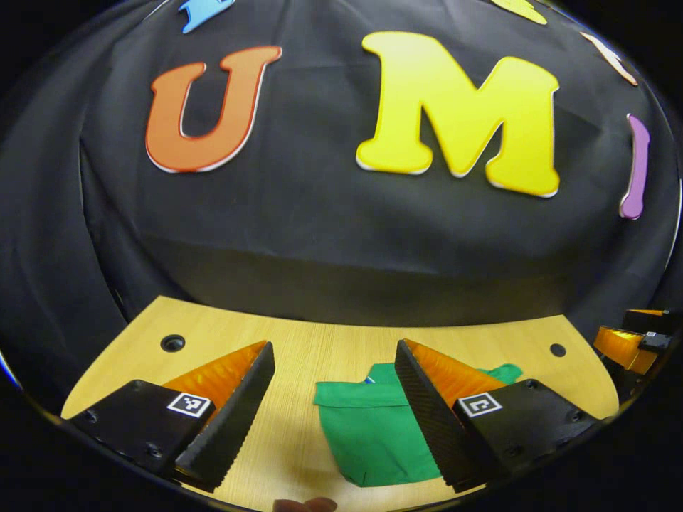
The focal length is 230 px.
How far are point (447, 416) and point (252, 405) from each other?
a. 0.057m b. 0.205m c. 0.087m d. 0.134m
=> c
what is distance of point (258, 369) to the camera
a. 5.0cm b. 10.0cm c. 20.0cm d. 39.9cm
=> b
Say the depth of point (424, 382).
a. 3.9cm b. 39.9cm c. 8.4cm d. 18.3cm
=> c
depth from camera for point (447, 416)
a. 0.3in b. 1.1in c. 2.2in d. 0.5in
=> c
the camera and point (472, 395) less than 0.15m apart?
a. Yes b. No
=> a
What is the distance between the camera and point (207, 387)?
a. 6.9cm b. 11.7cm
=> a
